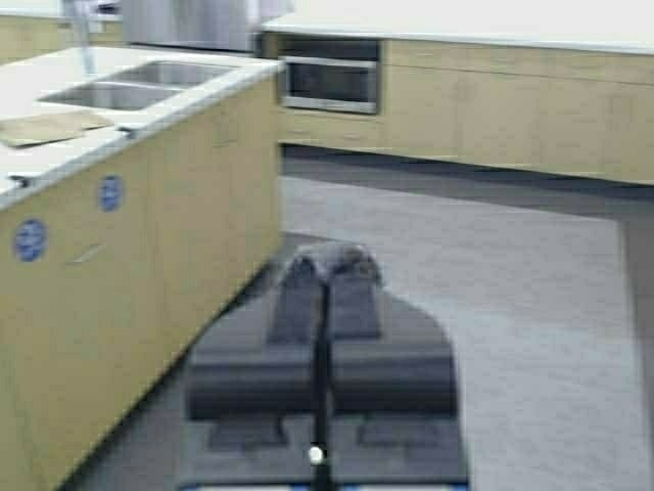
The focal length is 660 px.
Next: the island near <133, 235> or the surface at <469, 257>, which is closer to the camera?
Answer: island near <133, 235>
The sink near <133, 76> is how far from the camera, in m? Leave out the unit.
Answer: 2.109
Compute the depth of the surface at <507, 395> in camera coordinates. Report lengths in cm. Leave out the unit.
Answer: 194.3
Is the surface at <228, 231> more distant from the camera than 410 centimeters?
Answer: no
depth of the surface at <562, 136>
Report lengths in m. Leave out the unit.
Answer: 3.259
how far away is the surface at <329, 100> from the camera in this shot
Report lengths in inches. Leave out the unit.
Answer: 135.4
